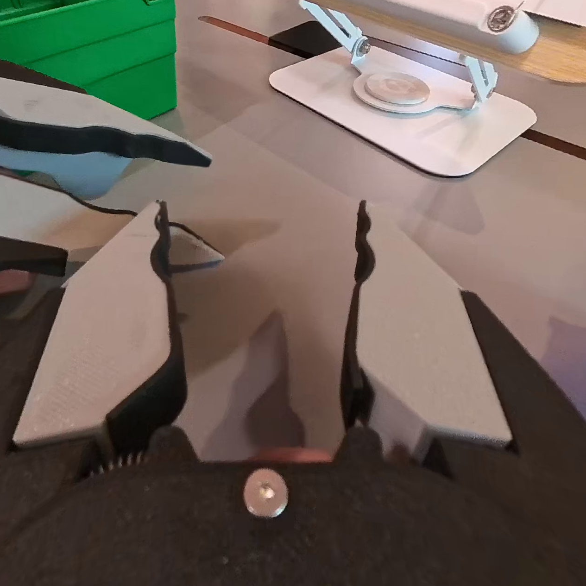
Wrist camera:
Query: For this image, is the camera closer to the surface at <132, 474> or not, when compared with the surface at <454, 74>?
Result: yes
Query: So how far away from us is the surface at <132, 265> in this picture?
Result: 95 millimetres
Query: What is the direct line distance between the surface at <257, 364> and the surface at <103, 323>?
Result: 117 millimetres
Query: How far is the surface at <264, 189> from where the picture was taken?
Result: 265 millimetres
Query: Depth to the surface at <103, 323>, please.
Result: 80 millimetres
